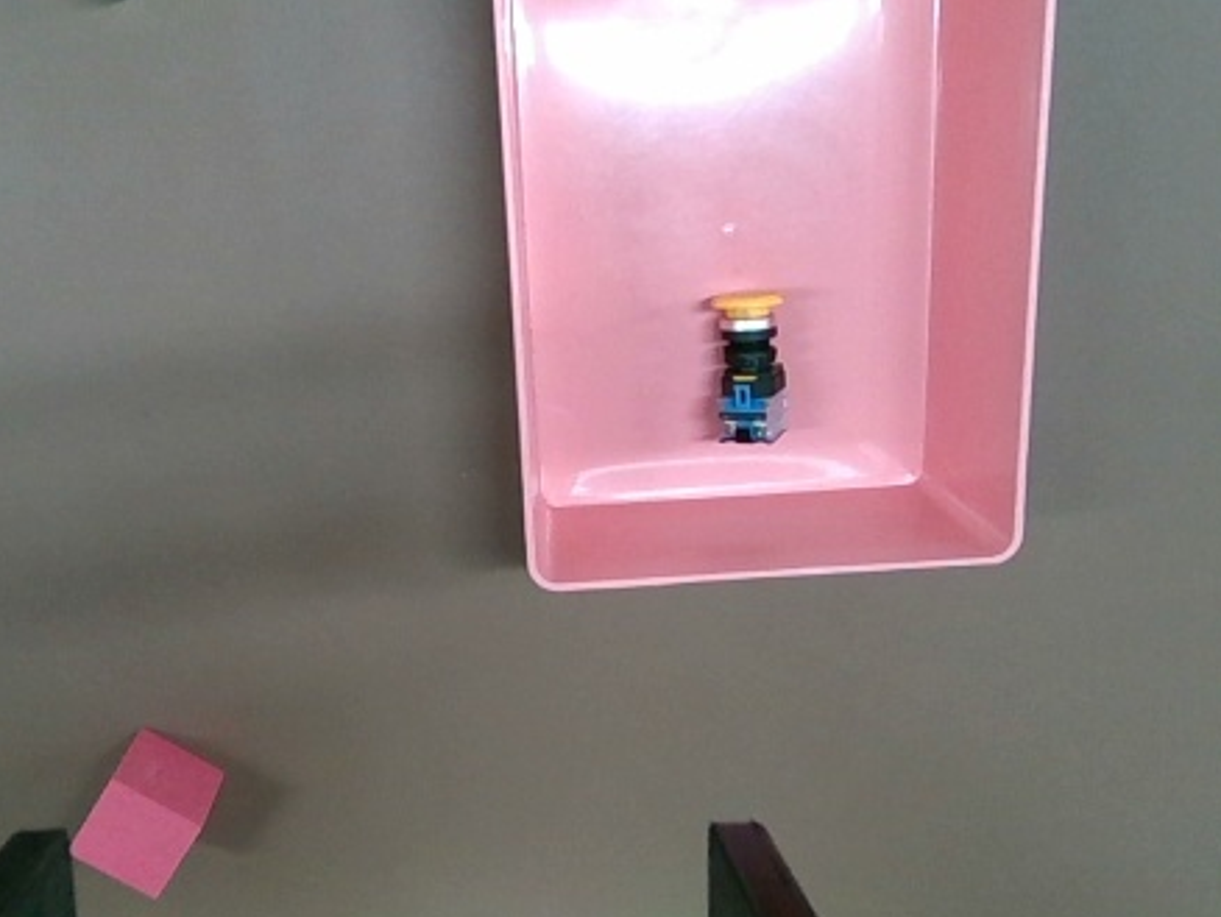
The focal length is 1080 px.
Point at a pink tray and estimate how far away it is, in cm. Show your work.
Pixel: (776, 73)
Opposite edges: (511, 233), (1040, 202)
Apparent size = √((1040 − 511)² + (233 − 202)²) = 530 px
Actual size ≈ 25.8 cm
Distance from the camera = focal length × actual size ÷ apparent size = 1080 × 25.8 ÷ 530 = 52.6 cm
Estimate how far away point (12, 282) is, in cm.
60.6
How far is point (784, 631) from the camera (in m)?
0.65
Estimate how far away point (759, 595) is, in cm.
64.5
